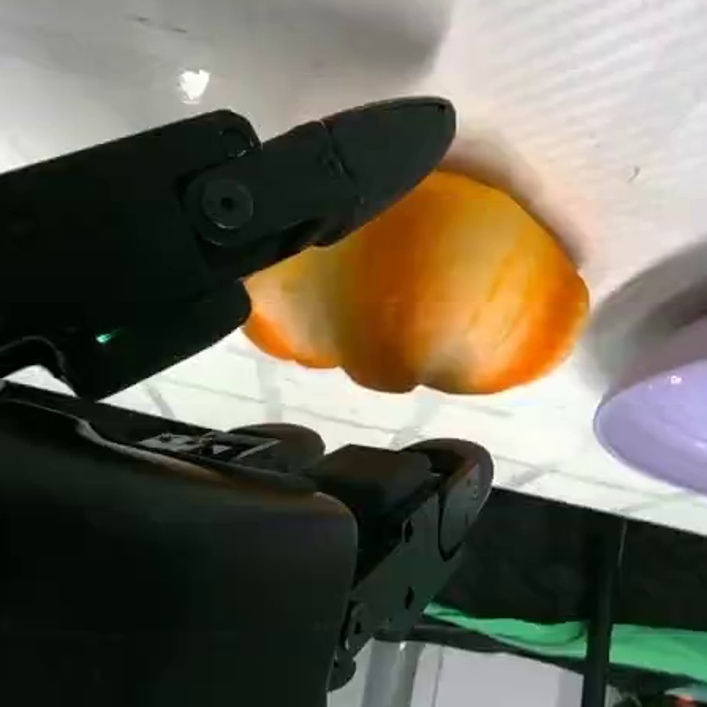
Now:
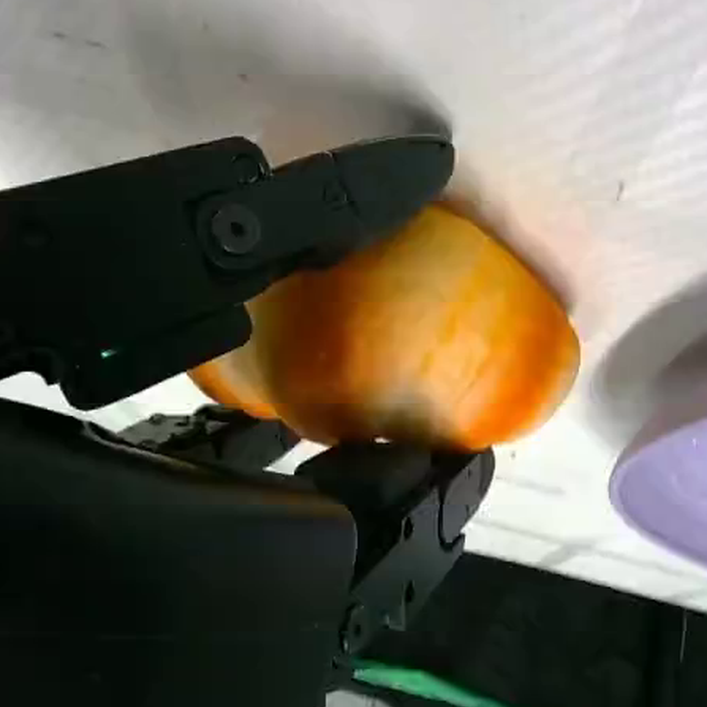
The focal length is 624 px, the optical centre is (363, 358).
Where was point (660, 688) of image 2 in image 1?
[601, 589]
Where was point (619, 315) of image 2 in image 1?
[616, 273]
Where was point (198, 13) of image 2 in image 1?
[283, 9]
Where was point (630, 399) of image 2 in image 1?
[613, 342]
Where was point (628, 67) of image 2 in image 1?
[660, 79]
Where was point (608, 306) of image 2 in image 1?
[608, 265]
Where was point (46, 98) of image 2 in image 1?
[109, 71]
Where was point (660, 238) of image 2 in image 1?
[662, 212]
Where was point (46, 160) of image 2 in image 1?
[94, 125]
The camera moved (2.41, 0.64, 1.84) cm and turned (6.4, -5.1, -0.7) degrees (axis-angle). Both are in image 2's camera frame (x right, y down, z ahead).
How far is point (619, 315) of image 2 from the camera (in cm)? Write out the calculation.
Same point in image 1: (616, 273)
Lens distortion: small
Corrected for the turn = (616, 273) rotated by (-6.4, 5.1, 0.7) degrees = (681, 345)
Disparity in x = 681 − 619 = 62 px
Pixels from centre = 681 − 363 = 318 px
Depth = (focal length × move right − pixels from centre × move ahead) ÷ disparity = (624 × 2.41 − 318 × 1.84) ÷ 62 = (1503.84 − 585.12) ÷ 62 = 918.72 ÷ 62 = 14.8 cm
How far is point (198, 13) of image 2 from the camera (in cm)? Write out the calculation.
Same point in image 1: (283, 9)
Lens distortion: small
Corrected for the turn = (283, 9) rotated by (-6.4, 5.1, 0.7) degrees = (345, 97)
Disparity in x = 345 − 198 = 147 px
Pixels from centre = 345 − 363 = -18 px
Depth = (focal length × move right − pixels from centre × move ahead) ÷ disparity = (624 × 2.41 − (-18) × 1.84) ÷ 147 = (1503.84 − (-33.12)) ÷ 147 = 1536.96 ÷ 147 = 10.5 cm
